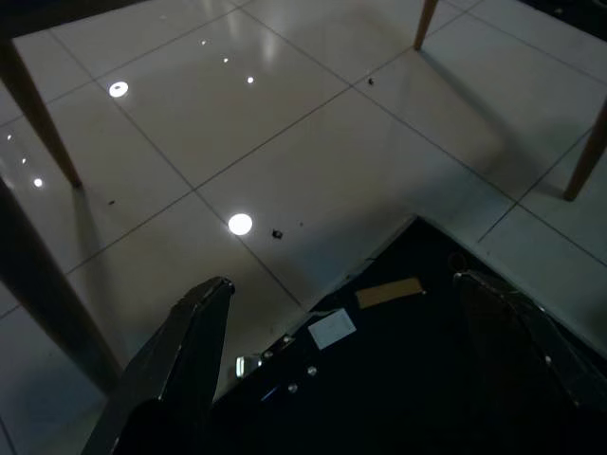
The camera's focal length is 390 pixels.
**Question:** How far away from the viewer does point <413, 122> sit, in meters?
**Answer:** 1.071

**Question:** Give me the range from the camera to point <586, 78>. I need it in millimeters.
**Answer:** 1152

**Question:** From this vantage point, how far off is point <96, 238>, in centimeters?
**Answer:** 88.8

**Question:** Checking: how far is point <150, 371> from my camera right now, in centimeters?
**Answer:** 7.1

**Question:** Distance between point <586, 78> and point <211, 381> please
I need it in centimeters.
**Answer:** 144.7

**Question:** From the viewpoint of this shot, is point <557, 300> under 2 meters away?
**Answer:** yes

